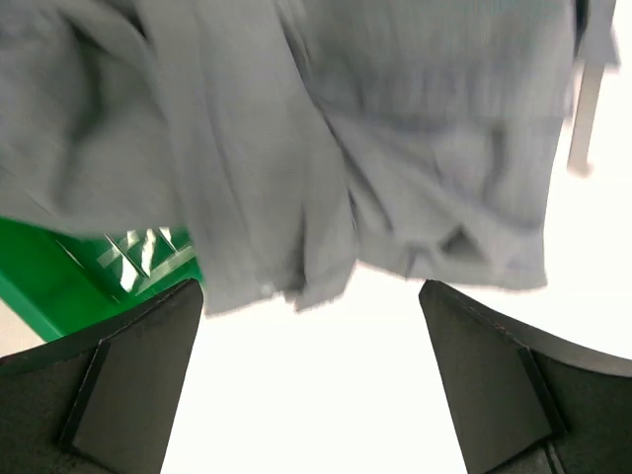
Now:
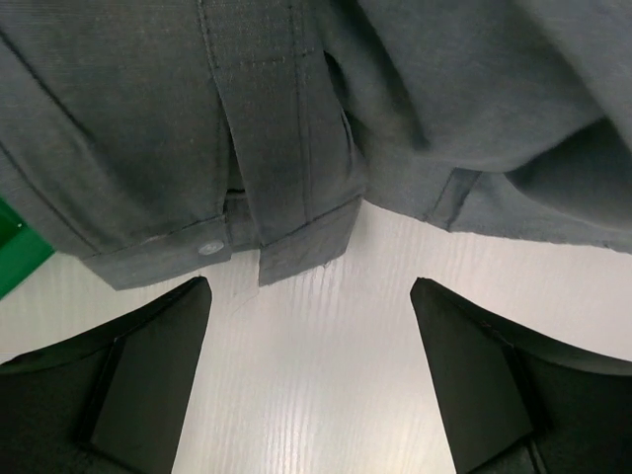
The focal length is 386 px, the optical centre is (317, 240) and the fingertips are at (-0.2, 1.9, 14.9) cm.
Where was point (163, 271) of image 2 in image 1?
[235, 303]
